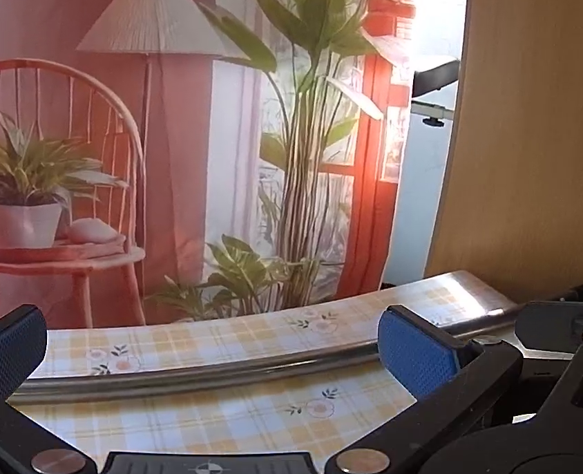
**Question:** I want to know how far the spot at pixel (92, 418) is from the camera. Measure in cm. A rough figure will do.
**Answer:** 48

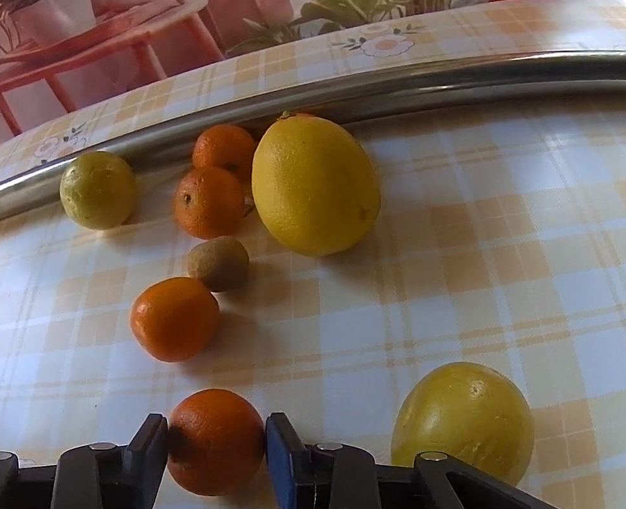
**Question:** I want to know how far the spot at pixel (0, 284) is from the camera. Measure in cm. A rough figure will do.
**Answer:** 27

